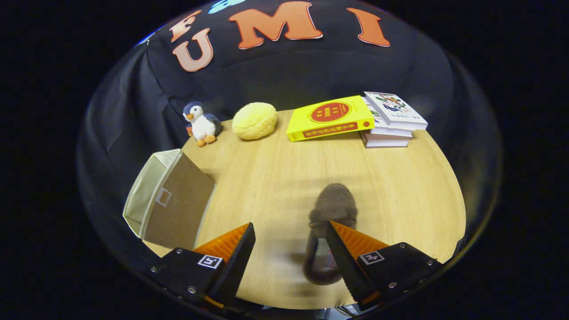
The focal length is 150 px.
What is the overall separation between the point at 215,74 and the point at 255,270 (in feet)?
3.065

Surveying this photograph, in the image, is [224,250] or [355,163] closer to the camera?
[224,250]

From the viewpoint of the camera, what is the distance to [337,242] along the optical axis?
0.099 m

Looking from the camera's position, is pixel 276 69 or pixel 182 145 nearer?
pixel 276 69

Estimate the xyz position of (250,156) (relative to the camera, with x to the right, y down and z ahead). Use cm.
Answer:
(-12.7, -3.5, 47.0)

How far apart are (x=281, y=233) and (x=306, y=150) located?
10.89 inches

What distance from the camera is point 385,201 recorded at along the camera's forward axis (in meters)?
0.281

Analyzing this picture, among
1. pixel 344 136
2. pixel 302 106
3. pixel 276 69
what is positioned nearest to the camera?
pixel 344 136

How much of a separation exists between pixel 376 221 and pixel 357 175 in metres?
0.144

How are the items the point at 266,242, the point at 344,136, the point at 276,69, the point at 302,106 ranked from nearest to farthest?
1. the point at 266,242
2. the point at 344,136
3. the point at 276,69
4. the point at 302,106

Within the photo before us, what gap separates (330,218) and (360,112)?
13.79 inches

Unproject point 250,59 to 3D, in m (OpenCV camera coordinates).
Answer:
(-0.171, -0.551, 0.470)

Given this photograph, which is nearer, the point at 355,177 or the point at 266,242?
the point at 266,242

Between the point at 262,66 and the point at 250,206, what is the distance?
64.9 cm

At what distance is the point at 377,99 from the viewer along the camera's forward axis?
0.430 meters

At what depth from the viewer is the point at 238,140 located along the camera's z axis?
0.545 meters

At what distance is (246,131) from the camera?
1.529 ft

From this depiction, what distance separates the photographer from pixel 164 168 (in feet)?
1.207

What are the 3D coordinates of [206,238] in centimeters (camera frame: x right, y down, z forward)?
(-22.1, 22.2, 29.7)

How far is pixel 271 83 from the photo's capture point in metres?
0.580

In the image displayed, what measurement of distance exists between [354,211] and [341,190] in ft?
0.173

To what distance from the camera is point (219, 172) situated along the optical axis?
45.5 cm

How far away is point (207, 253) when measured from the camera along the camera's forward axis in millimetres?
77
